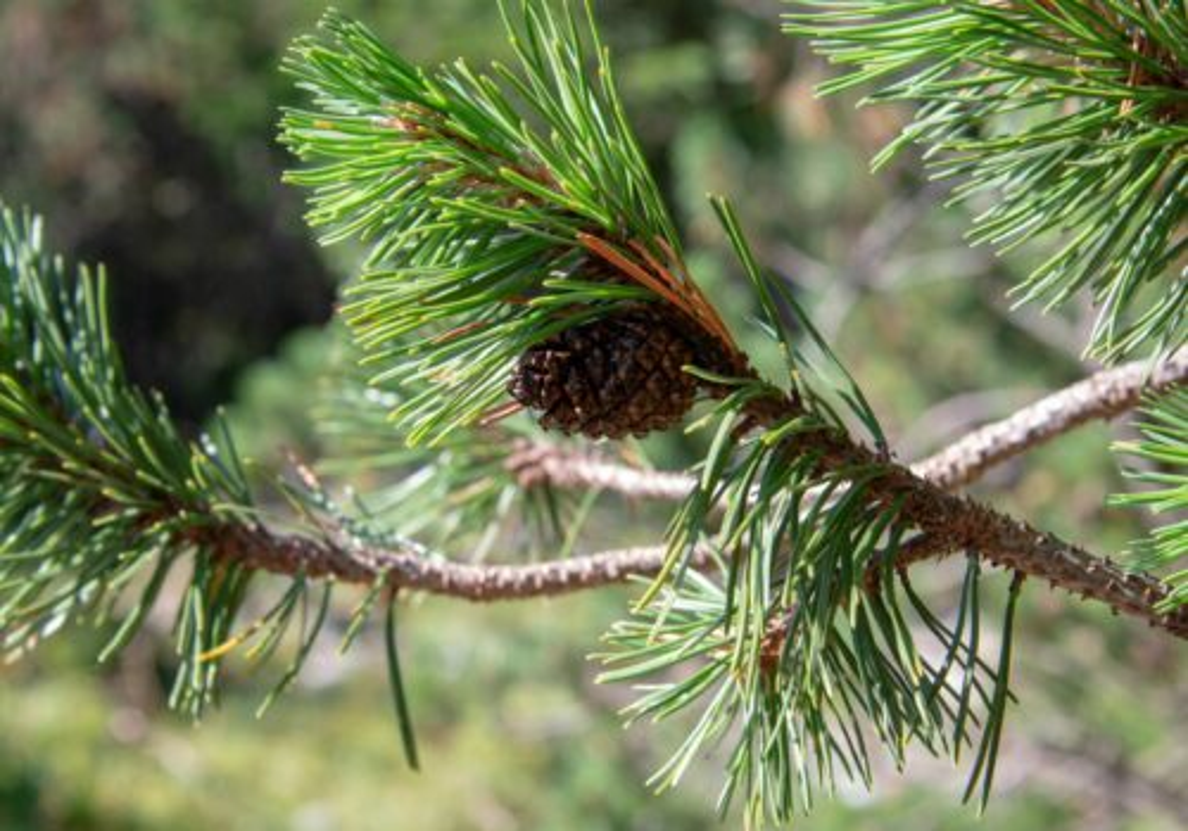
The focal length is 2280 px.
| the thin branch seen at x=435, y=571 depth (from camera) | 48 cm |
